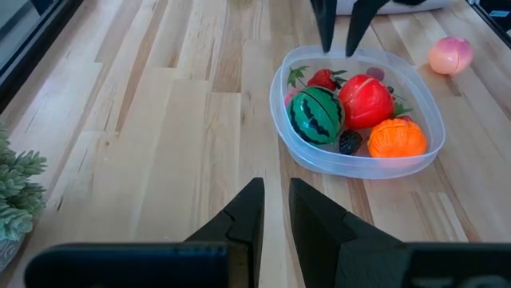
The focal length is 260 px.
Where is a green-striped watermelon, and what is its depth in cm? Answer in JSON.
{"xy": [314, 108], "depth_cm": 23.6}
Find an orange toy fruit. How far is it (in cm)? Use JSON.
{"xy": [398, 140], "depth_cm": 24.0}
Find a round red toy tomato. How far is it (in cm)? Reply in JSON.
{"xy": [364, 95], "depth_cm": 25.6}
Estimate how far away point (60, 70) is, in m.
0.338
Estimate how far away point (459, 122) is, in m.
0.327
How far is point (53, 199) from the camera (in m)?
0.242
